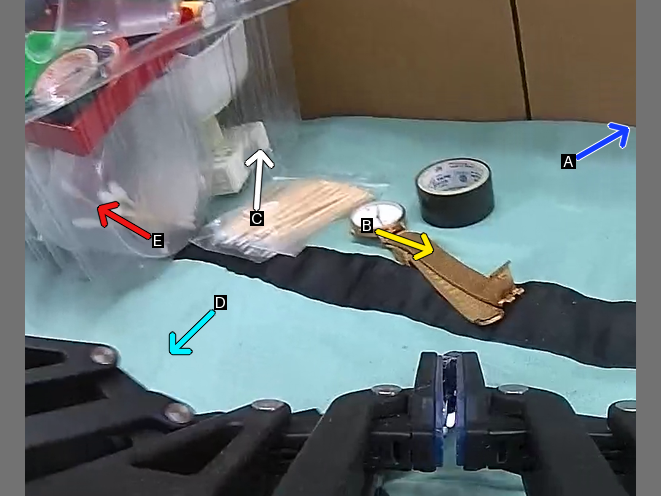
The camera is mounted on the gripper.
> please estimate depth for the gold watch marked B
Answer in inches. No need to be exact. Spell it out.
ten inches
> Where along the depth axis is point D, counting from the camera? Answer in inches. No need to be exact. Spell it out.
nine inches
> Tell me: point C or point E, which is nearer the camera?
point E
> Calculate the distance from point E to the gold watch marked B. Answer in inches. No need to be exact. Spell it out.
seven inches
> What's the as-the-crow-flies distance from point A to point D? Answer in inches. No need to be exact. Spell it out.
eleven inches
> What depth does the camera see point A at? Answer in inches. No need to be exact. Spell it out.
eleven inches
